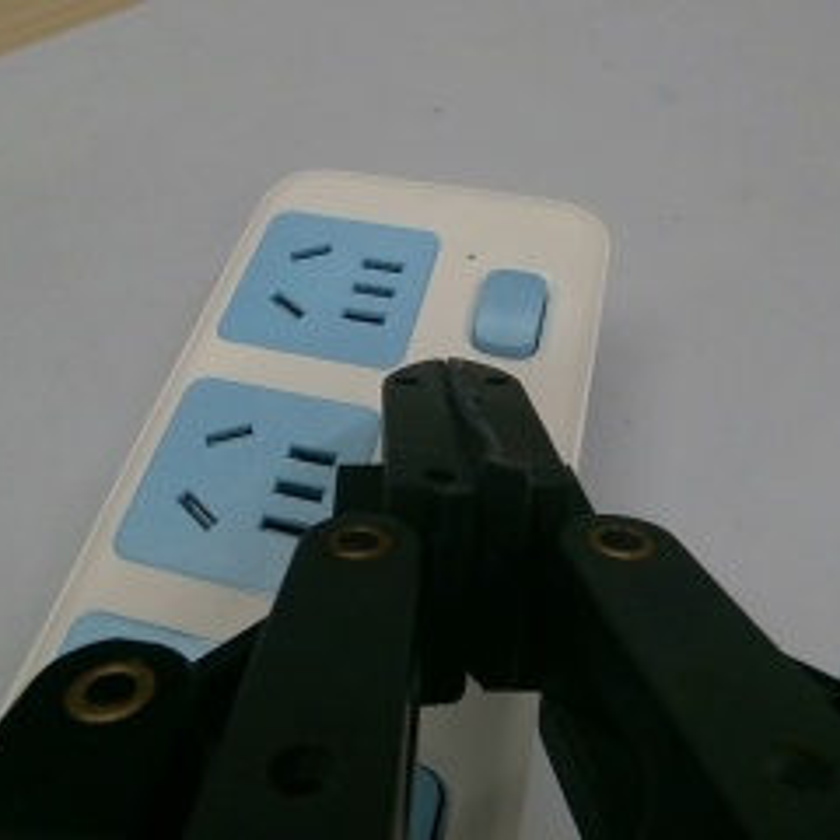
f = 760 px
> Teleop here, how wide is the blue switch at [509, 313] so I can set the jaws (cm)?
1.1
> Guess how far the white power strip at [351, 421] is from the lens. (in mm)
122
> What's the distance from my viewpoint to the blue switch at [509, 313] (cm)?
13.0
